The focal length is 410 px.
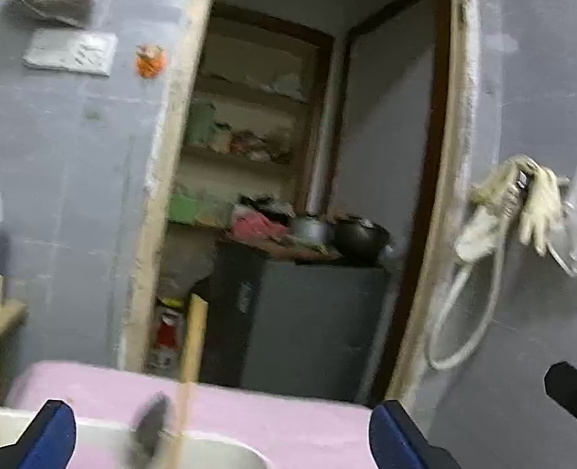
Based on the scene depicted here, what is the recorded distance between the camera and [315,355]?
1321 millimetres

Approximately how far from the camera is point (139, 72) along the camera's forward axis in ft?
2.338

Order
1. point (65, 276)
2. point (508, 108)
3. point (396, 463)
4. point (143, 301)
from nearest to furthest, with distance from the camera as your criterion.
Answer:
point (396, 463)
point (65, 276)
point (143, 301)
point (508, 108)

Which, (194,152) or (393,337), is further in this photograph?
(194,152)

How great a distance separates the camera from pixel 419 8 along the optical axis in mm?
1452

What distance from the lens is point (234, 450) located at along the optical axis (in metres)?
0.184

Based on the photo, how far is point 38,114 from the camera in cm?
64.5

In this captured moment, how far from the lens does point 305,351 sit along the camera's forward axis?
1302 millimetres

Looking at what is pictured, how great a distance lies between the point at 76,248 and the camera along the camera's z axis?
697 mm

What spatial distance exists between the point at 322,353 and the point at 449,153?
75.8 centimetres

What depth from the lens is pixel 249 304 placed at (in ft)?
4.131

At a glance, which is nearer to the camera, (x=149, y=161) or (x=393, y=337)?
(x=149, y=161)

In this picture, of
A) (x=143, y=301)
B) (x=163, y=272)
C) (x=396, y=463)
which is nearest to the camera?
(x=396, y=463)

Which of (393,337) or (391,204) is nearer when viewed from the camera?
(393,337)

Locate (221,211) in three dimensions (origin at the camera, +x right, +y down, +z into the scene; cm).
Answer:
(-34.1, -12.0, 207.7)

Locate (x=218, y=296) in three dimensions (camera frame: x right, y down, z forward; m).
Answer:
(-0.268, 0.239, 1.547)

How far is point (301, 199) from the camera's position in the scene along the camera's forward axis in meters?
2.138

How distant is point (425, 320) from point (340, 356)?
1.480 ft

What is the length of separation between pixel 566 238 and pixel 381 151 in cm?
101.7

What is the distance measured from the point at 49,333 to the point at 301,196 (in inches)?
62.82

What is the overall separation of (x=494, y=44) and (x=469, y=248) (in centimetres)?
64.2

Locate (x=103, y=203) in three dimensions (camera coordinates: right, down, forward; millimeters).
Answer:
(-344, -66, 711)

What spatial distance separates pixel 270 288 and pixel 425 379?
0.528 meters
